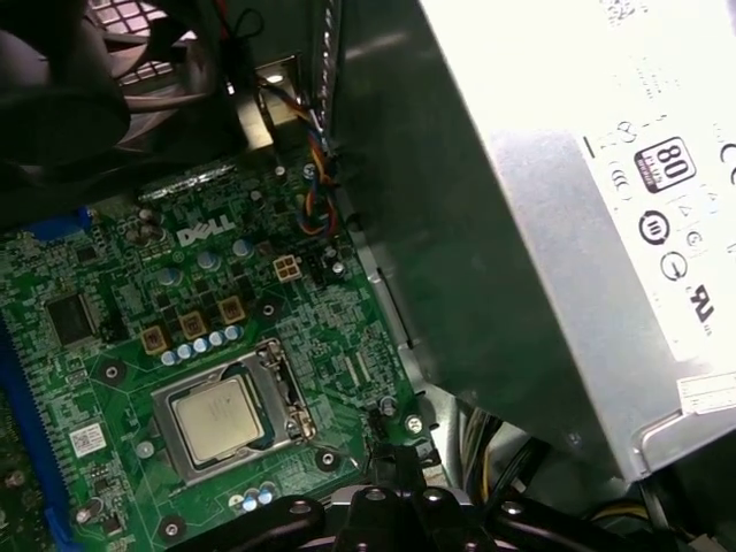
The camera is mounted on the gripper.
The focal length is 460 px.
Input: What is the distance between the camera and the spot at pixel (519, 24)? (Unit: centimetres)
Output: 8.8 centimetres.
Input: the depth at the big grey power supply near (552, 230)? (Unit: centimetres)
Output: 8.5 centimetres.
Input: Looking at this photo, what's the depth of the spot at pixel (620, 466)? (Unit: centimetres)
Output: 8.2 centimetres.
Input: What's the range from the camera to the spot at pixel (454, 215)? (Unit: centimetres)
Output: 11.2 centimetres.
